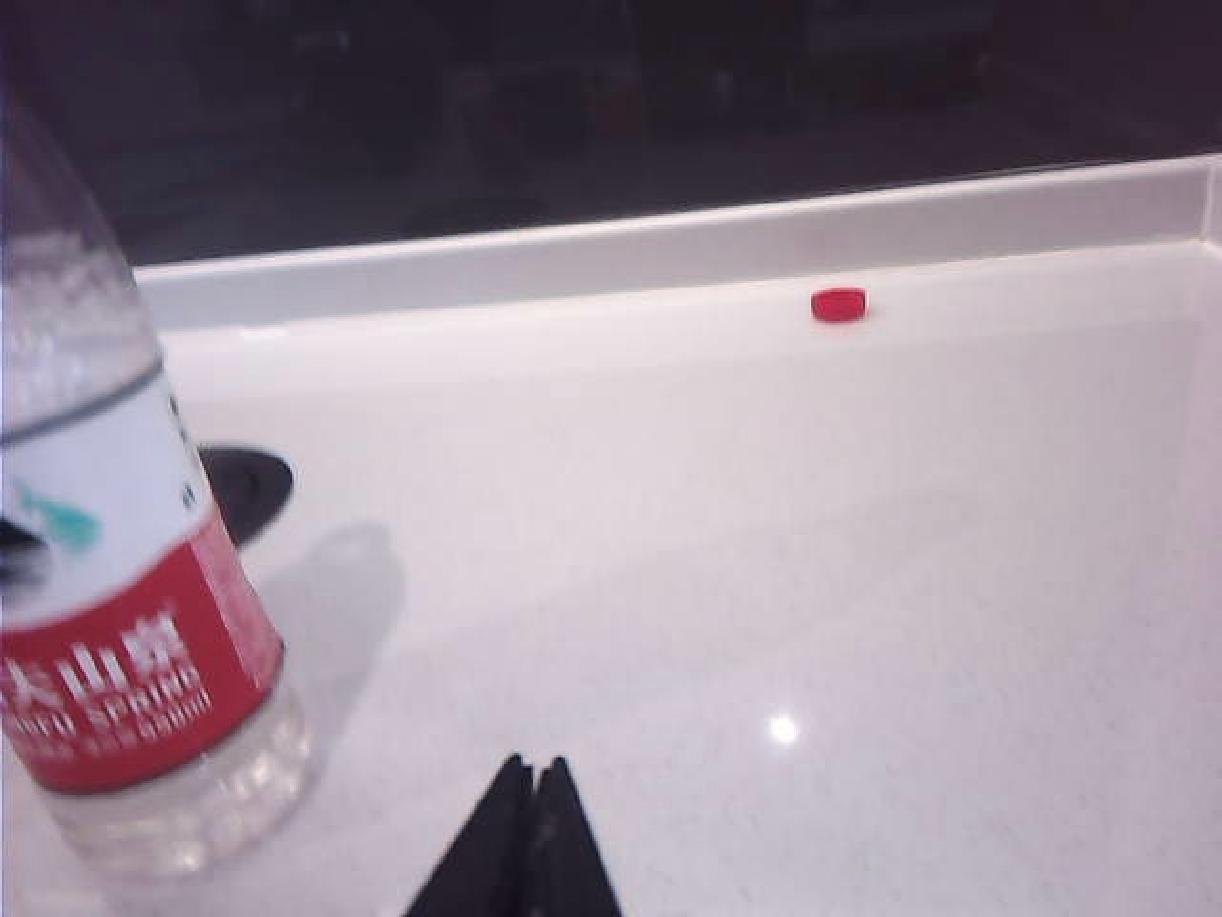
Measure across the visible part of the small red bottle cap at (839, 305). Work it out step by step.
Actual size ~ 3.5 cm
Edge pixels: (810, 305), (867, 305)
Size in pixels = 867 - 810 = 57 px
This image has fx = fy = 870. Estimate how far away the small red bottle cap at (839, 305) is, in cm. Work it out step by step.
Depth = focal length * actual size / size in pixels = 870 * 3.5 / 57 = 53.4 cm
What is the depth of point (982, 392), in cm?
43.1
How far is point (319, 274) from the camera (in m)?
0.651
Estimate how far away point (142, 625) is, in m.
0.194
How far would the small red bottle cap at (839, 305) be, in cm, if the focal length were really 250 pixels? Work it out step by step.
Depth = focal length * actual size / size in pixels = 250 * 3.5 / 57 = 15.4 cm
